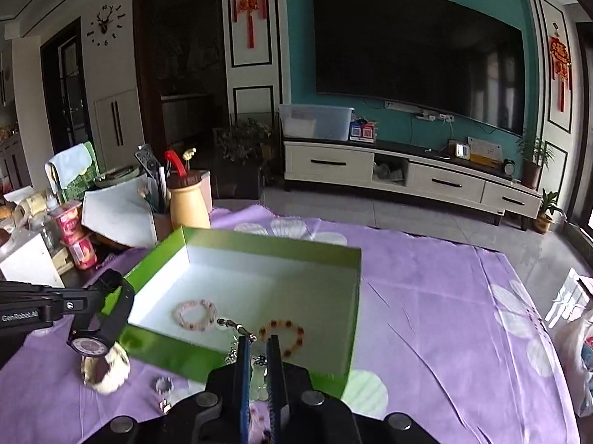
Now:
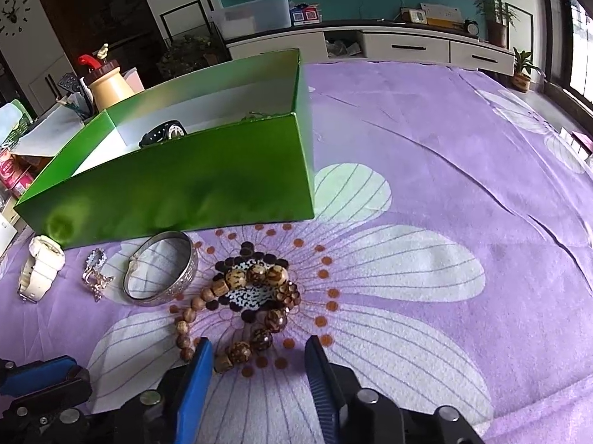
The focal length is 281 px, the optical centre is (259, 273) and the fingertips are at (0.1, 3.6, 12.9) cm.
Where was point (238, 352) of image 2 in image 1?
out of view
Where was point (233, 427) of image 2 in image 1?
out of view
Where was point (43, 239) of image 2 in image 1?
[115, 347]
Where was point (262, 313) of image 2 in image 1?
out of view
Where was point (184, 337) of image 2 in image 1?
out of view
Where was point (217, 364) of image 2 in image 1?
out of view
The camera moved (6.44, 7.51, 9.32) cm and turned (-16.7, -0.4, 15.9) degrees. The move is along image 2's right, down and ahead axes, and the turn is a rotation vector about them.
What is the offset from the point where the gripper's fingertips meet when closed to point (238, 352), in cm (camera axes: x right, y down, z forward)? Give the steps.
Match in image 1: out of view, so can't triangulate
Depth by eye ≈ 12.9 cm
Right of the camera ≈ -1.0 cm
Down from the camera ≈ 3.8 cm
From the fingertips = (right, down, depth) - fingertips = (-1.0, 3.8, 12.9) - (0.1, 3.6, 12.9) = (-1.1, 0.2, 0.0) cm
Between the fingers? yes
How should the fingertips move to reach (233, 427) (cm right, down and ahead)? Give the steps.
Match in image 1: out of view, so can't triangulate
Depth by eye ≈ 11.6 cm
Right of the camera ≈ -1.2 cm
Down from the camera ≈ 7.2 cm
From the fingertips = (right, down, depth) - fingertips = (-1.2, 7.2, 11.6) - (0.1, 3.6, 12.9) = (-1.3, 3.6, -1.3) cm
Between the fingers? no
